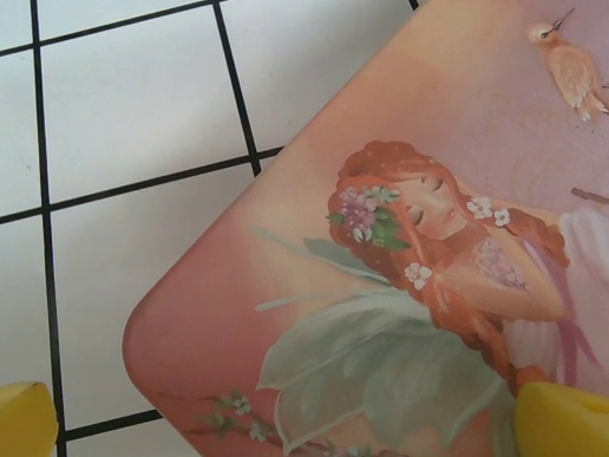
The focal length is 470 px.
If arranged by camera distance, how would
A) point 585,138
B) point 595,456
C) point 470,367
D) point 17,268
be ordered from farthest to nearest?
point 17,268
point 585,138
point 470,367
point 595,456

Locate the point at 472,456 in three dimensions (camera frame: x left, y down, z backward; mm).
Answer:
(-33, 45, -94)

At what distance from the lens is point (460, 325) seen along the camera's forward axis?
0.336 ft

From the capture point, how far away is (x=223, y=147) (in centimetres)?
21.8

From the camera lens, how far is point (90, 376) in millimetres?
182

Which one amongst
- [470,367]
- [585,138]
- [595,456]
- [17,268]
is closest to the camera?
[595,456]

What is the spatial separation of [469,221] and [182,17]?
0.668 feet

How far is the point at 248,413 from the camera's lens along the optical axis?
9.7 centimetres

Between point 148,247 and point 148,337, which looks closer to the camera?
point 148,337

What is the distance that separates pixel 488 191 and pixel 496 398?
47 mm

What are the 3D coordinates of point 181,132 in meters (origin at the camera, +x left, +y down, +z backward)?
(0.059, -0.046, -0.221)

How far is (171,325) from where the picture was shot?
104 mm

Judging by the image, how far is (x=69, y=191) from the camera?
0.211m

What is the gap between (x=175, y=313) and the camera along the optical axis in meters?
0.105

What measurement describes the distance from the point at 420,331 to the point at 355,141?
0.049 metres

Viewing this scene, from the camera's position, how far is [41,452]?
0.087 m

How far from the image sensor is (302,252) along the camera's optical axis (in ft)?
0.357

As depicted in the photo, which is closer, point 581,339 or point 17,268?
point 581,339

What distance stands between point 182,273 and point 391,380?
5.3cm

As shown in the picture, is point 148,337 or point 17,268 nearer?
point 148,337

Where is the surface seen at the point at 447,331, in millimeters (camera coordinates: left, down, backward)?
(-31, 22, -102)

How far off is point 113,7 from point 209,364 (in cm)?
22.9
